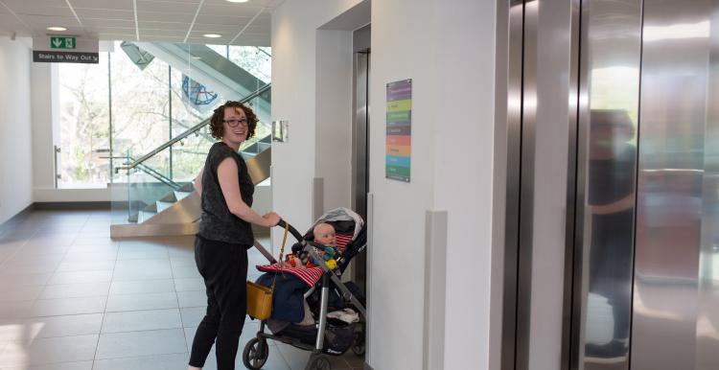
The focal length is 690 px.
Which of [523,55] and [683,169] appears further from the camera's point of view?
[523,55]

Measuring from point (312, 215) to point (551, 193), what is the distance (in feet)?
9.79

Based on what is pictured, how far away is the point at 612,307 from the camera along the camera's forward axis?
2.87m

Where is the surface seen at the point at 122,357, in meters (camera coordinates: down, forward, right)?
(1.22, 4.91, -1.68)

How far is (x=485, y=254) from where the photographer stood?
3613 mm

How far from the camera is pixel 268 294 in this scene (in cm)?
423

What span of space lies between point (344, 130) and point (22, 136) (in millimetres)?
9521

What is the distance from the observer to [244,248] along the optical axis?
416 centimetres

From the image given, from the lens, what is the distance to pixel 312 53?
5922 mm

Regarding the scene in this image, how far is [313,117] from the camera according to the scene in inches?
232

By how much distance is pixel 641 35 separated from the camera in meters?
2.69

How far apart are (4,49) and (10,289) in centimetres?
631

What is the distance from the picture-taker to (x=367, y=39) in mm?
5520

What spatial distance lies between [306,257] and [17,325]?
279cm

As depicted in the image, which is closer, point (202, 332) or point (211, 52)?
point (202, 332)

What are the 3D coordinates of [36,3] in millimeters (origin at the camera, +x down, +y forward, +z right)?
(-2011, 7684, -3570)

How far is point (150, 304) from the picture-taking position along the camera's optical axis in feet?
20.9

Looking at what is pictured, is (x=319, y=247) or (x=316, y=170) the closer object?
(x=319, y=247)

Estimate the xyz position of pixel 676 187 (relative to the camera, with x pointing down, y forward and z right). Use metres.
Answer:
(0.01, 2.53, 1.15)

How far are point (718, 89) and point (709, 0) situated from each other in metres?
0.31

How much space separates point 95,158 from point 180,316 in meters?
9.93

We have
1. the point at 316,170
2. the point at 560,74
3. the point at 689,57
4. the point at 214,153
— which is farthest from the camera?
the point at 316,170

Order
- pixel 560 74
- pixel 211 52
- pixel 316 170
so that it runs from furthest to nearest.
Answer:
pixel 211 52 > pixel 316 170 > pixel 560 74
